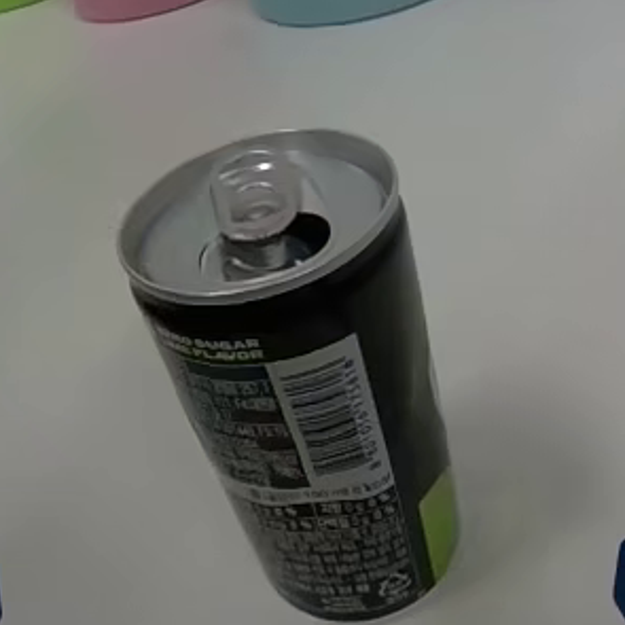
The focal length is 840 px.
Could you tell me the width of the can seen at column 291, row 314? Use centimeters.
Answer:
4.9
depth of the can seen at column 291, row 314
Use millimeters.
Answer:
136
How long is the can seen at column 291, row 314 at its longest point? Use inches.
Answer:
4.4
